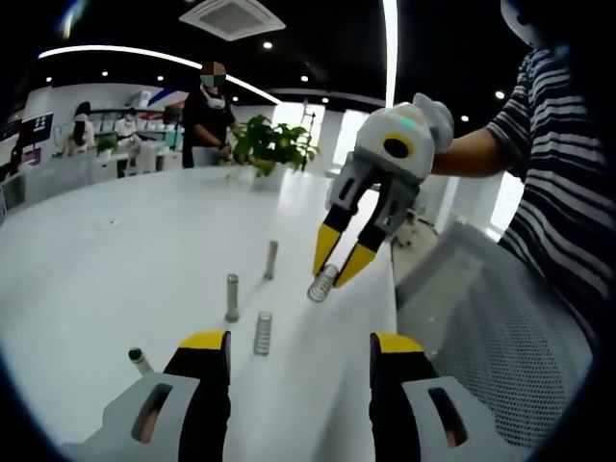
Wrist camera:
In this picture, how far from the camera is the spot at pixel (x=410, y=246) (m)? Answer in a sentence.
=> The spot at pixel (x=410, y=246) is at a depth of 2.927 m.
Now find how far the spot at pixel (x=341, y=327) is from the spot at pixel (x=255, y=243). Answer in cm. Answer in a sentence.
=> The 3D distance between the spot at pixel (x=255, y=243) and the spot at pixel (x=341, y=327) comes to 23.2 cm.
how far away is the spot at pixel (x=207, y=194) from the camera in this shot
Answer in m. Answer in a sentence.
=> In camera coordinates, the spot at pixel (x=207, y=194) has a depth of 0.628 m.
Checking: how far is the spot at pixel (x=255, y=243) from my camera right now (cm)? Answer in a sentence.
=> From the lens, the spot at pixel (x=255, y=243) is about 38.6 cm away.
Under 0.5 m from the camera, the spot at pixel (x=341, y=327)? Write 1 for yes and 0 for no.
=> 1
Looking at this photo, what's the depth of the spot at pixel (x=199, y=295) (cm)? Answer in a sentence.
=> The distance between the lens and the spot at pixel (x=199, y=295) is 22.5 cm.
